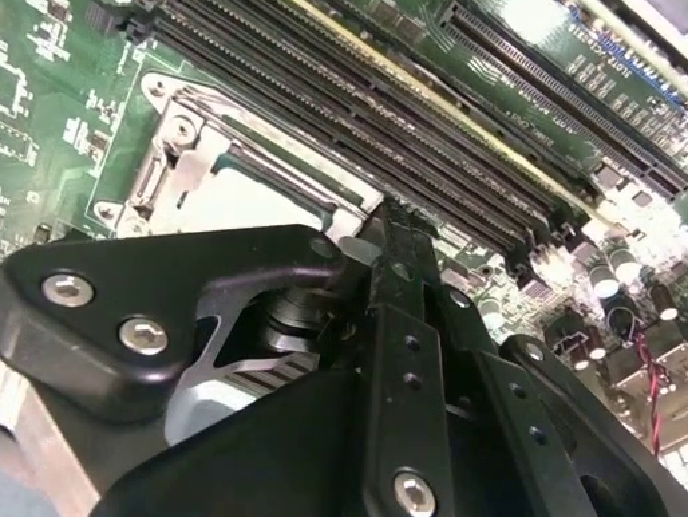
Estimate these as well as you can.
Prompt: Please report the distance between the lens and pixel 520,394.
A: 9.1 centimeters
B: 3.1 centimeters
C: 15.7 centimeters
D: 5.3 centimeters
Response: A

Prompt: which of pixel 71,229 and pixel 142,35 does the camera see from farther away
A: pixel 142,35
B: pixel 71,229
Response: B

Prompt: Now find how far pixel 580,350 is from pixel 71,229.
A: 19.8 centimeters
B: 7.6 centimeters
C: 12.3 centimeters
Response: A

